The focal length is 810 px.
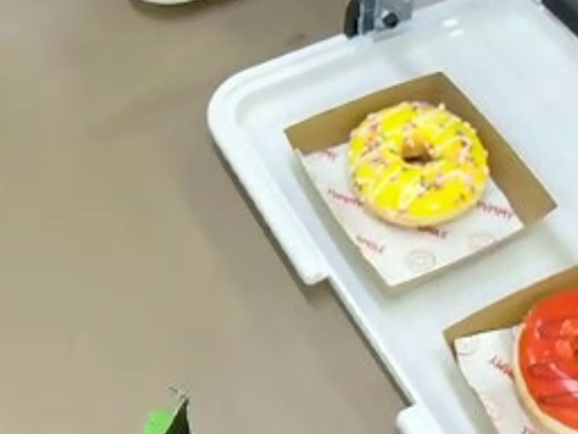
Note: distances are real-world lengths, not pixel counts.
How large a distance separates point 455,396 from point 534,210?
13.8 centimetres

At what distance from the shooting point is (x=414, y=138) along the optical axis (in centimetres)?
53.6

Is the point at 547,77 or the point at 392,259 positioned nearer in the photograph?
the point at 392,259

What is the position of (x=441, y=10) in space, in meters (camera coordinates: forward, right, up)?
(0.626, 0.119, 0.165)

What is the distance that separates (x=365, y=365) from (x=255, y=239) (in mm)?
115

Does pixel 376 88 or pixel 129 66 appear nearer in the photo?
pixel 376 88

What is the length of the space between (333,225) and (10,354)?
224 millimetres

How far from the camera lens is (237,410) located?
0.470m

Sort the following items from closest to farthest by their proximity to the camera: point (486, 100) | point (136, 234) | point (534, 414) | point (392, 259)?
point (534, 414) < point (392, 259) < point (136, 234) < point (486, 100)

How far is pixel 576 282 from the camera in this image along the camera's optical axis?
47.6cm

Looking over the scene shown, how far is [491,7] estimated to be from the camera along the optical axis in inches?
25.20

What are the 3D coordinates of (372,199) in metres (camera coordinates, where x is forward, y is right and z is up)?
(0.518, 0.053, 0.011)

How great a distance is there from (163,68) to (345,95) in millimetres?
153

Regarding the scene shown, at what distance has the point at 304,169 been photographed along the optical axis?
0.541 meters

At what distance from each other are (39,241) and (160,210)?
0.088 meters

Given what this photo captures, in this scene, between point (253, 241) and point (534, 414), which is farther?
point (253, 241)

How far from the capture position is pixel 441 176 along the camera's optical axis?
1.693 feet

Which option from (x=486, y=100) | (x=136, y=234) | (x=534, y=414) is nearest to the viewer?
(x=534, y=414)

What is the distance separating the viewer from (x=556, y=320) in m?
0.449

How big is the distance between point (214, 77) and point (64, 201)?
15.3 cm

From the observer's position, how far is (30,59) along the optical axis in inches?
25.58

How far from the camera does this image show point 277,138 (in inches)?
22.16

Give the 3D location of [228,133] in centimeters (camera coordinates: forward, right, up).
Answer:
(55.6, -4.2, 5.7)
